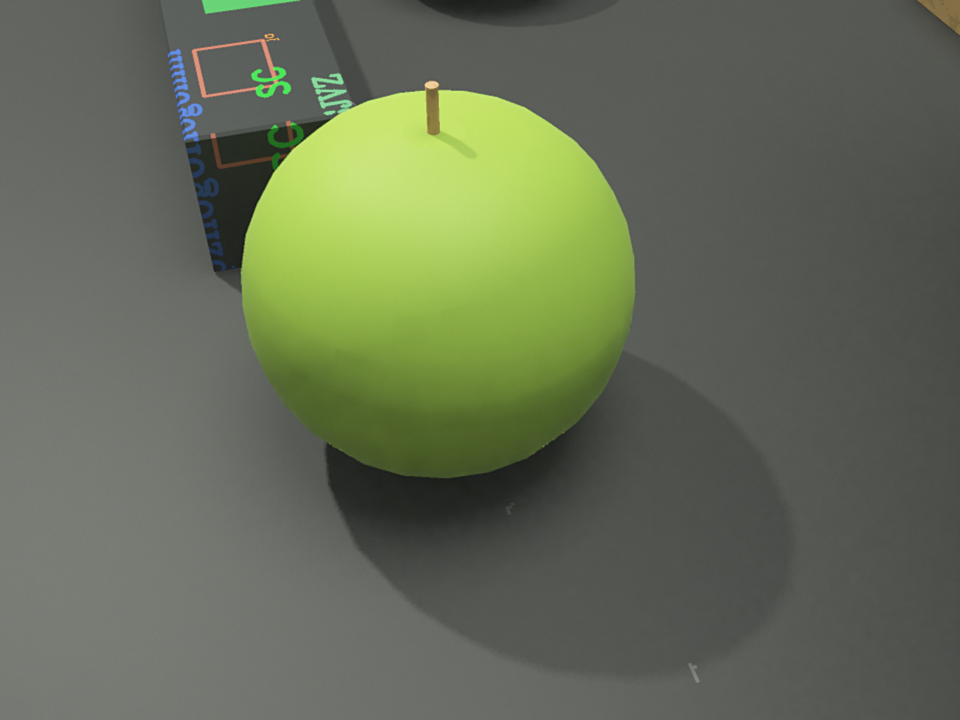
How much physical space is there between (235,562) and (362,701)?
0.142ft

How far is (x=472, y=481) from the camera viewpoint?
0.827ft

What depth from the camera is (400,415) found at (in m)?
0.210

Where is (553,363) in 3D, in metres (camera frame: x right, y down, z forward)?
(0.014, 0.001, 0.211)

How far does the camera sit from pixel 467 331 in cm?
20.2

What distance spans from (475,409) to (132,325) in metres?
0.121

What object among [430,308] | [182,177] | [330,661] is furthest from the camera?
[182,177]

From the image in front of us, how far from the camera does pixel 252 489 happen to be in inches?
9.88

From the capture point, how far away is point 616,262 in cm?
22.0

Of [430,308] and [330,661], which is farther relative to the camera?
[330,661]

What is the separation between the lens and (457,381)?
0.674 ft

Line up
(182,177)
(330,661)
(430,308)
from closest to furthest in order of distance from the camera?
(430,308), (330,661), (182,177)

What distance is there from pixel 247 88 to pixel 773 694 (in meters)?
0.193

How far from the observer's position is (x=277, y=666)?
0.721 ft

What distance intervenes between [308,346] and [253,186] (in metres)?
0.092

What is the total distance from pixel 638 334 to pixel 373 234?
0.341 feet

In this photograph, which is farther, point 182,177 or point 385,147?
point 182,177

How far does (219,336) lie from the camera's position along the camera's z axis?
286 millimetres

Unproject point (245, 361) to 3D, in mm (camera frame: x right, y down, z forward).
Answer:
(-59, 0, 280)

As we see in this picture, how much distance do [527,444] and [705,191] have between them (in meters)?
0.136

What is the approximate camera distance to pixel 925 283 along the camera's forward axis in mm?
299

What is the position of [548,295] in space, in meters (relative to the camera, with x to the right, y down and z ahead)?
(0.013, -0.012, 0.206)
